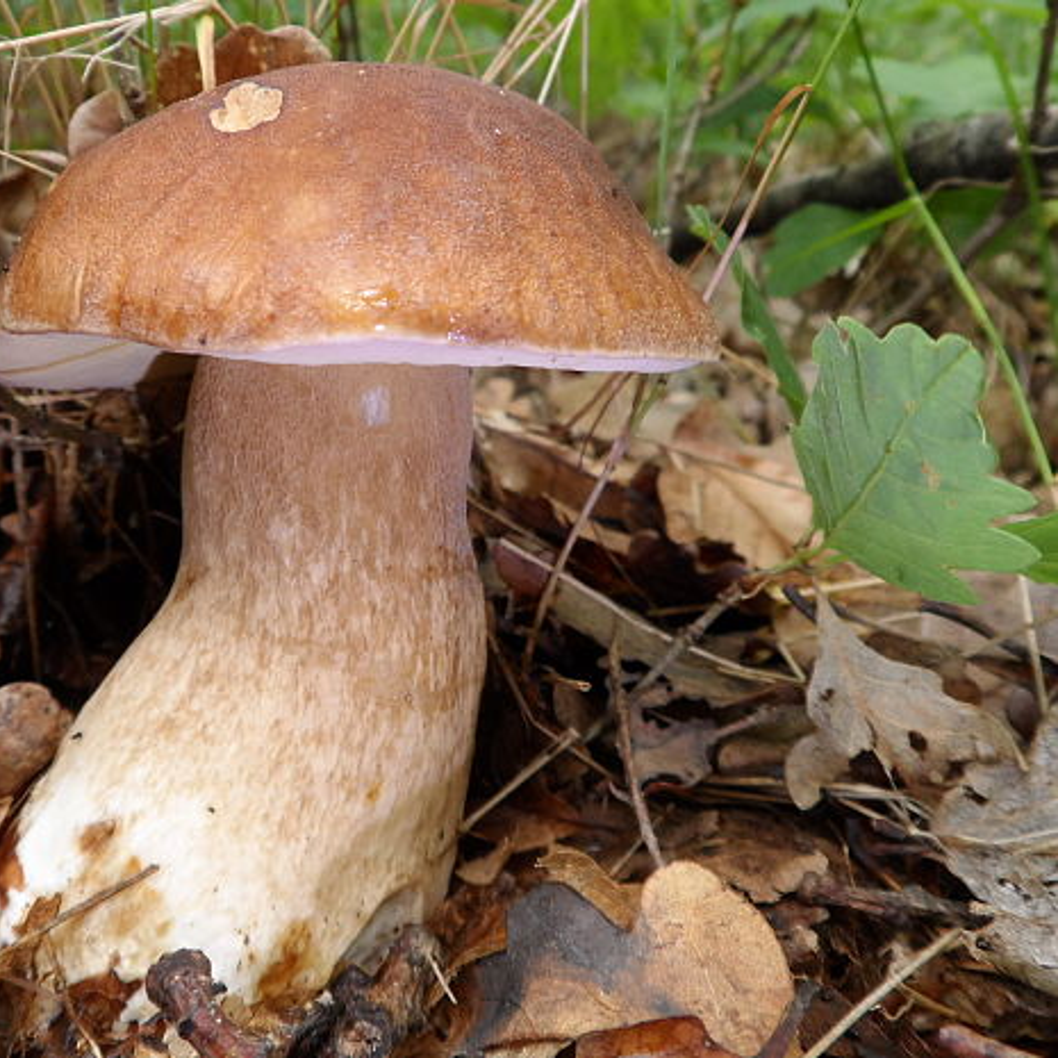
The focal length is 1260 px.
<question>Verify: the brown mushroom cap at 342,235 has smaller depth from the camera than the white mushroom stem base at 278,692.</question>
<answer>Yes</answer>
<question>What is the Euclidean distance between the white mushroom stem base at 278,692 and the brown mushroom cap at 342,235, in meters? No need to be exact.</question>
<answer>Approx. 0.08 meters</answer>
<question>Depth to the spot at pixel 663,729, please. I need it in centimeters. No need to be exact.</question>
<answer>Approx. 24 centimeters</answer>
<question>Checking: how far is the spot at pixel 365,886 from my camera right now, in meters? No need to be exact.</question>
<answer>Approx. 0.21 meters</answer>
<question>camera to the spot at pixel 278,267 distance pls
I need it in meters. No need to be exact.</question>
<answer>Approx. 0.17 meters</answer>
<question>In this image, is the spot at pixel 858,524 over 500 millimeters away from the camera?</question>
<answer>No</answer>
